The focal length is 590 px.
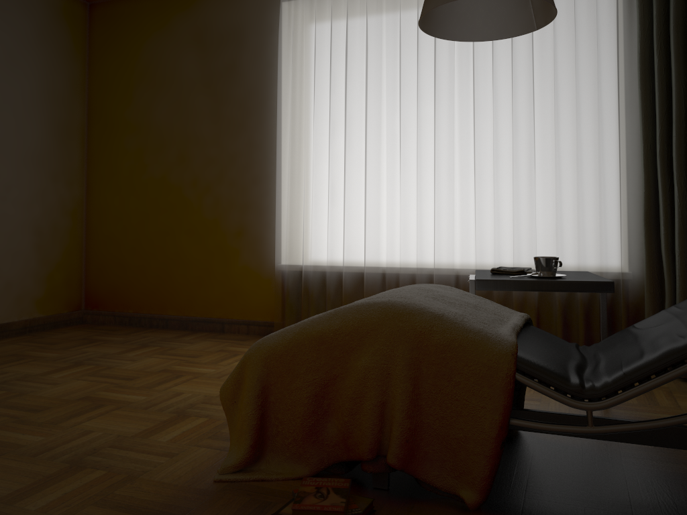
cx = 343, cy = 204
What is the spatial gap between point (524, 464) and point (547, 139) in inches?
77.3

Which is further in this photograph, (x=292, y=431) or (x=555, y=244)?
(x=555, y=244)

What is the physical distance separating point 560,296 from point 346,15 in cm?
212

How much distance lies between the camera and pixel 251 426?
1.72 m

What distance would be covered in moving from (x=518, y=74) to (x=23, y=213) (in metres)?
3.34

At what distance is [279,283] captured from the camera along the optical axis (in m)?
3.83

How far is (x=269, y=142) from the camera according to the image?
399cm

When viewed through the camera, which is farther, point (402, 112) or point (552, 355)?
point (402, 112)

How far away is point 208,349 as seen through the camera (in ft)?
11.5

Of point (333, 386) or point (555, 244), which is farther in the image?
point (555, 244)

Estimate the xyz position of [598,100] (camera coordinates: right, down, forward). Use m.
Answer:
(1.36, -0.55, 3.16)

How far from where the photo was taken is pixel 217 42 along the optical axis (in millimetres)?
4164

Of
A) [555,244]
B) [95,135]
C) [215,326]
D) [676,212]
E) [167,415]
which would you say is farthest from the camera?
[95,135]

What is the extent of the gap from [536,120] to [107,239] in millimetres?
3158

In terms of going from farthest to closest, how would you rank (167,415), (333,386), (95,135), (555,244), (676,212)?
1. (95,135)
2. (555,244)
3. (676,212)
4. (167,415)
5. (333,386)

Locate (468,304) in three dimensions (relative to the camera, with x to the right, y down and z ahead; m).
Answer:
(0.39, 0.32, 1.87)

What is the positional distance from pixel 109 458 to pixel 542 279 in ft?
5.28

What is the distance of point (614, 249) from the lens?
10.3ft

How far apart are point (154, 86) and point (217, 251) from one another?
51.8 inches

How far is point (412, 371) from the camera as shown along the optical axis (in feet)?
5.22

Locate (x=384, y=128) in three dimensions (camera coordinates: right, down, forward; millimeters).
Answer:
(249, -466, 3640)

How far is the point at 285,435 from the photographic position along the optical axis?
68.3 inches

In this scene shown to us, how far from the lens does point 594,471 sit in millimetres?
1737
